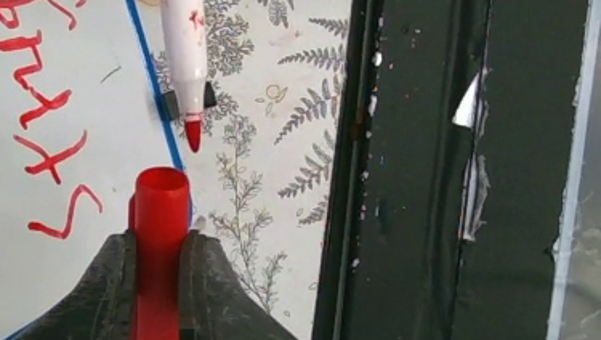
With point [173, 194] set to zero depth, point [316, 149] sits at 25.5 centimetres.
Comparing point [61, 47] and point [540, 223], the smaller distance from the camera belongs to point [61, 47].
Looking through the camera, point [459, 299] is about 41.5 centimetres away.
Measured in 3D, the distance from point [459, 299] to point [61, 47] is 26.4 centimetres.
